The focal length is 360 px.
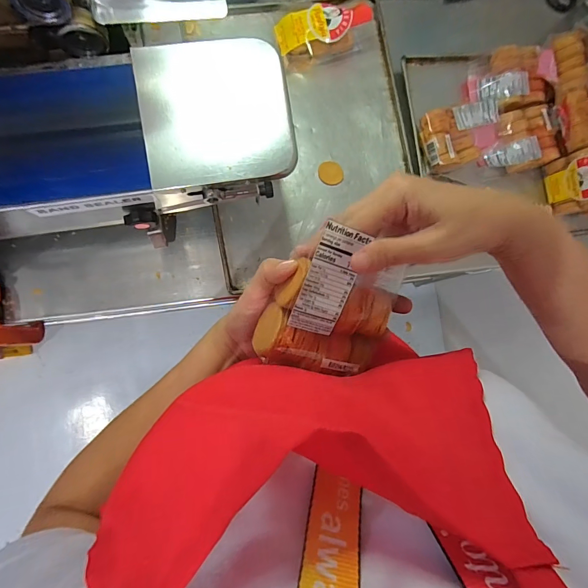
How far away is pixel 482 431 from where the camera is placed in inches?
7.84

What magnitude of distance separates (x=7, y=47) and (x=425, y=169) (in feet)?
1.782

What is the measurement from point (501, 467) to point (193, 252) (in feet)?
1.510

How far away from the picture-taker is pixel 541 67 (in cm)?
55.0

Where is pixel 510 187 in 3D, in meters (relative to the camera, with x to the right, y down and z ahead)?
(0.362, -0.179, 0.601)

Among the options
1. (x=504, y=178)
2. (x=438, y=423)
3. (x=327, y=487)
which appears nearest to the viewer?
(x=327, y=487)

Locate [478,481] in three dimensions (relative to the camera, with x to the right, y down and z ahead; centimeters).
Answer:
(9.1, 9.3, 17.7)

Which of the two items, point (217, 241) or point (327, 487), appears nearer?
point (327, 487)

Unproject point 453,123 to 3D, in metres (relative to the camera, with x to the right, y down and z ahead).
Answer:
(0.243, -0.260, 0.549)

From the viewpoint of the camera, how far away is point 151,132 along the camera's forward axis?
1.235 ft

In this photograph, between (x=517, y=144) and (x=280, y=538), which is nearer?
(x=280, y=538)

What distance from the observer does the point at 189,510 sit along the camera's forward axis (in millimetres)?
153

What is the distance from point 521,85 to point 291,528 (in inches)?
27.32

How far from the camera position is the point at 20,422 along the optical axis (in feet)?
4.084

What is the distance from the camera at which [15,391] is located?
1.230m

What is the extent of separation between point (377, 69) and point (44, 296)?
61.6cm

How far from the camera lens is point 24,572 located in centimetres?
21.3

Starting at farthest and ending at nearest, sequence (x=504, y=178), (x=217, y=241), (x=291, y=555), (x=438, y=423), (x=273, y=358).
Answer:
1. (x=504, y=178)
2. (x=217, y=241)
3. (x=273, y=358)
4. (x=438, y=423)
5. (x=291, y=555)

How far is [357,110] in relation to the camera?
57.8 cm

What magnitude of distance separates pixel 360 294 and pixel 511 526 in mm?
161

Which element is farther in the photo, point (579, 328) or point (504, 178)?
point (504, 178)

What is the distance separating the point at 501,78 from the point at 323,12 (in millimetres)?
297

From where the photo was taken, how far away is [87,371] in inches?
51.44
